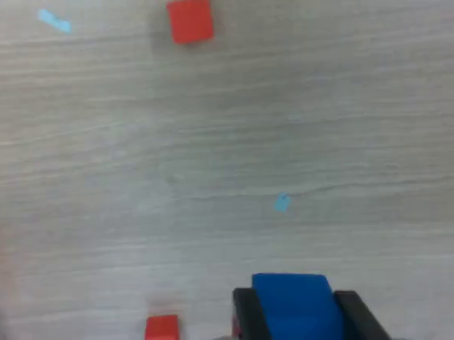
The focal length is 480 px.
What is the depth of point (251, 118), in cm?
35.3
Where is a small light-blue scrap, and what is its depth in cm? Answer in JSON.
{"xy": [45, 17], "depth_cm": 32.9}
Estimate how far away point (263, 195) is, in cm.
37.5
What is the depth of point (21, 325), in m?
0.425
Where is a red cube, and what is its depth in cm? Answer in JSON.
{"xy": [191, 13], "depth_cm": 30.1}
